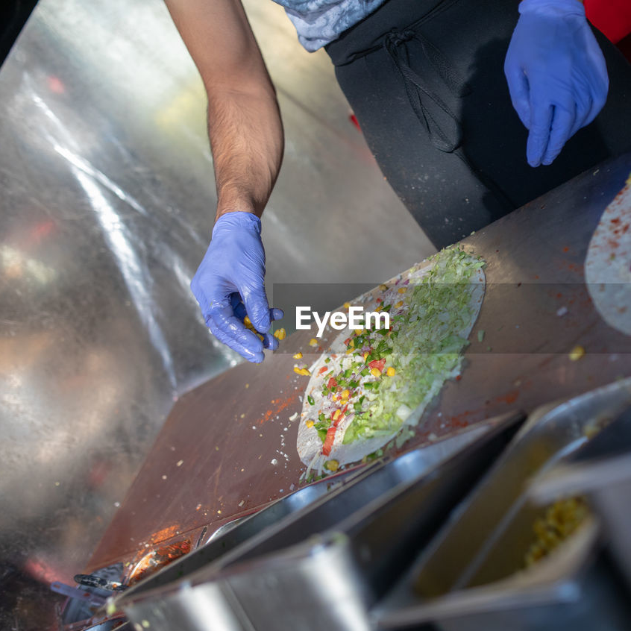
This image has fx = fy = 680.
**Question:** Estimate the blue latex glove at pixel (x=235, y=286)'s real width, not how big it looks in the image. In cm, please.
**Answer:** Somewhere near 9.0 centimetres.

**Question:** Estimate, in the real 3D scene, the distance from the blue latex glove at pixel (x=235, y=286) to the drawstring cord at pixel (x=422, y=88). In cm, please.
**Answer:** approx 35.9 centimetres

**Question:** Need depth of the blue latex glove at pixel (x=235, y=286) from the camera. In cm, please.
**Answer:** 86.6 centimetres, roughly.

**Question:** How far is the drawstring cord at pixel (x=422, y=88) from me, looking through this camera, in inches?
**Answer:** It's about 35.3 inches away.

